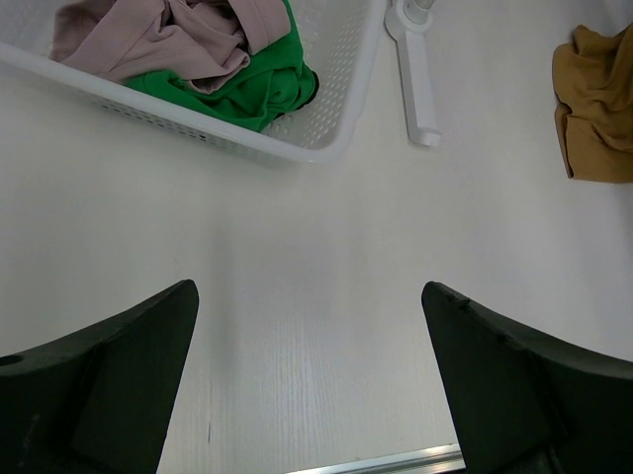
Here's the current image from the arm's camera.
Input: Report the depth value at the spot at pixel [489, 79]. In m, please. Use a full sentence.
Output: The z-distance from the camera to the spot at pixel [489, 79] is 0.539 meters.
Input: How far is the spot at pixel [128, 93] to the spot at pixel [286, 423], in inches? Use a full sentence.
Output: The spot at pixel [128, 93] and the spot at pixel [286, 423] sit about 12.1 inches from each other.
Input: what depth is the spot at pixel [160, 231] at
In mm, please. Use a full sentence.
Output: Looking through the camera, the spot at pixel [160, 231] is about 365 millimeters away.
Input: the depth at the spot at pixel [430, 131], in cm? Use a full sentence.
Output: From the lens, the spot at pixel [430, 131] is about 45.6 centimeters away.
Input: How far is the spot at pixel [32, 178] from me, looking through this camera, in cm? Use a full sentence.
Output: The camera sees the spot at pixel [32, 178] at a depth of 34.5 centimeters.
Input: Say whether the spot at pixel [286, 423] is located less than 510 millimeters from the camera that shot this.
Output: yes
